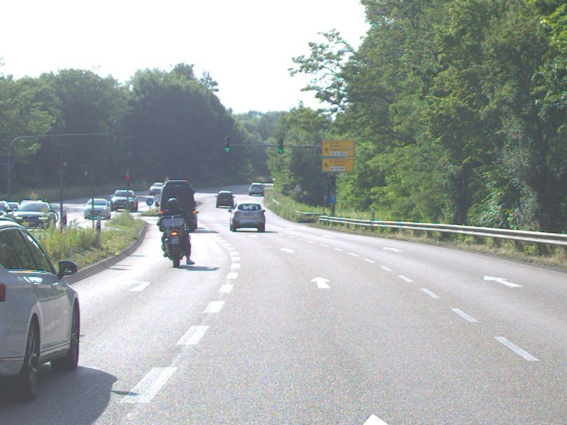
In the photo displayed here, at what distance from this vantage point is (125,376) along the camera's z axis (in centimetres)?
1608

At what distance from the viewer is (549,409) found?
13.2 meters

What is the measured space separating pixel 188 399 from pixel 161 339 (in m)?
6.39

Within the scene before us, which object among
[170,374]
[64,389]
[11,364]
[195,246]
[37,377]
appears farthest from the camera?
[195,246]

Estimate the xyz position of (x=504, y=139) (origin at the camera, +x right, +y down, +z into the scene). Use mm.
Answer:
(8517, -2801, 67378)

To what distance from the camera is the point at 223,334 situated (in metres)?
21.0

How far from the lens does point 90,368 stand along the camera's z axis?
16.7 meters

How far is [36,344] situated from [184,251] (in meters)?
31.3

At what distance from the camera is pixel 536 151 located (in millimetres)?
60552

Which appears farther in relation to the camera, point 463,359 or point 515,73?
point 515,73

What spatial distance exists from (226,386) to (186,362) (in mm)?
2565

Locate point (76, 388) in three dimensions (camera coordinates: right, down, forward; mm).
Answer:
(-1749, 1485, 14889)

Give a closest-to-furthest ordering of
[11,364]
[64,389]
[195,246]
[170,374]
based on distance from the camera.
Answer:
[11,364]
[64,389]
[170,374]
[195,246]

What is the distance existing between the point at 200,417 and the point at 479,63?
2239 inches

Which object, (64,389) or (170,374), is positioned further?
(170,374)

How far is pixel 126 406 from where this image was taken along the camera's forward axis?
44.6 ft

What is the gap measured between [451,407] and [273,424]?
170cm

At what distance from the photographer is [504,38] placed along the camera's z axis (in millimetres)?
58628

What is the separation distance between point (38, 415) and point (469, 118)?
183ft

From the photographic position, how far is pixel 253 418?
1279cm

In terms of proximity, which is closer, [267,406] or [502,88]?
[267,406]

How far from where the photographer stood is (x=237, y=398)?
1408cm

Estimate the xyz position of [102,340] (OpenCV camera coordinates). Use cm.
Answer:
(-209, 146, 2028)
